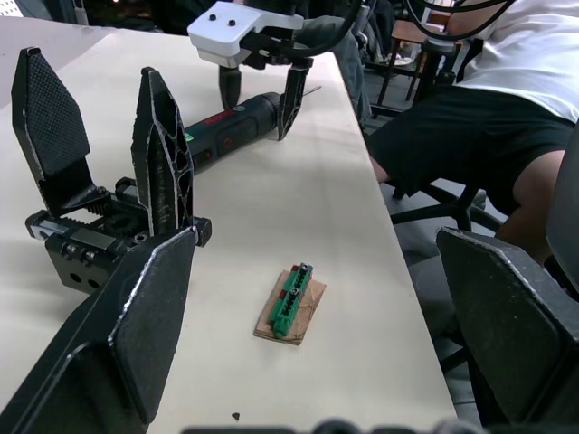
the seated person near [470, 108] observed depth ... 876 mm.
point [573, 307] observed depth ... 63 mm.
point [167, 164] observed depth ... 139 mm.
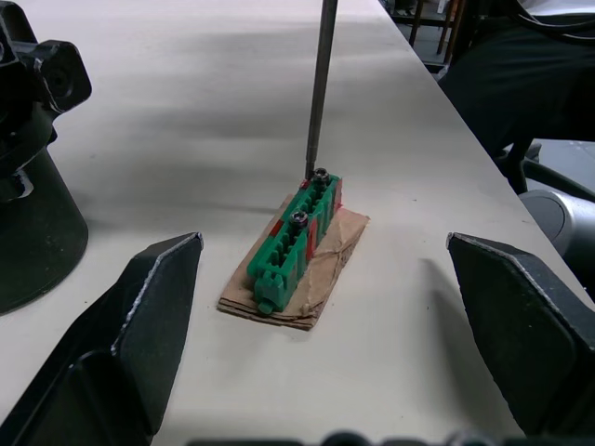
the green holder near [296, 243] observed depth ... 96 mm.
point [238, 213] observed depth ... 134 mm.
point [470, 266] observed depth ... 88 mm.
